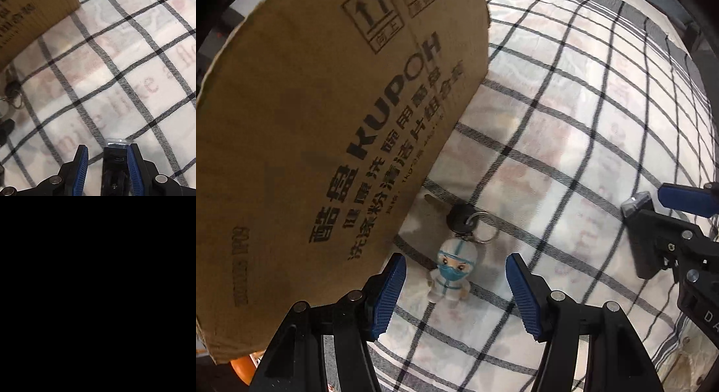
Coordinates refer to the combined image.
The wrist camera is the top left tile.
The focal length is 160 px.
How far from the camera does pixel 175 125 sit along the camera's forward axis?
144mm

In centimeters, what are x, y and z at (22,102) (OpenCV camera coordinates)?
(-9.2, 0.4, 17.9)

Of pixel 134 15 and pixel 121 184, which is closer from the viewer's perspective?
pixel 121 184

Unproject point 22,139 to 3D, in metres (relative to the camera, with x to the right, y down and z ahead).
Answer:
(-0.091, 0.047, 0.172)

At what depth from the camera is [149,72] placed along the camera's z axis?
0.515 ft

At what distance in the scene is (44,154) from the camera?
165mm

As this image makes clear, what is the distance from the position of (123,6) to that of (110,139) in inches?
6.14

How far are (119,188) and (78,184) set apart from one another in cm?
5.4

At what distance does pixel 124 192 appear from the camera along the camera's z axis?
0.119m

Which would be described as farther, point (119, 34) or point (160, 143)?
point (119, 34)

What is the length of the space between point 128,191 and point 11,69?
7.79 inches

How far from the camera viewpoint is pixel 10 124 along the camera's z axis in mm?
141

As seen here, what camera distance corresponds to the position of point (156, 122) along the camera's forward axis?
0.149 m

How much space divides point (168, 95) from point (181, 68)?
3.4 centimetres

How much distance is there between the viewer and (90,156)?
0.155 m

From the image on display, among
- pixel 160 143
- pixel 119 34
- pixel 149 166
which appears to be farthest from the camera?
pixel 119 34

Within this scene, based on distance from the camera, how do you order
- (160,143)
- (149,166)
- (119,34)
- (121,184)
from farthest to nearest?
(119,34) > (160,143) > (121,184) > (149,166)

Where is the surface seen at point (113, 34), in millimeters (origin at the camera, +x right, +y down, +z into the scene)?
(17, -72, 170)

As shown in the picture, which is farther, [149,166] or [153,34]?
[153,34]

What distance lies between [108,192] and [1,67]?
0.647 ft

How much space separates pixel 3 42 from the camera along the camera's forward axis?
153 mm

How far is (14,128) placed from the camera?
0.176 metres

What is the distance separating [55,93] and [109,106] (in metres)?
0.061
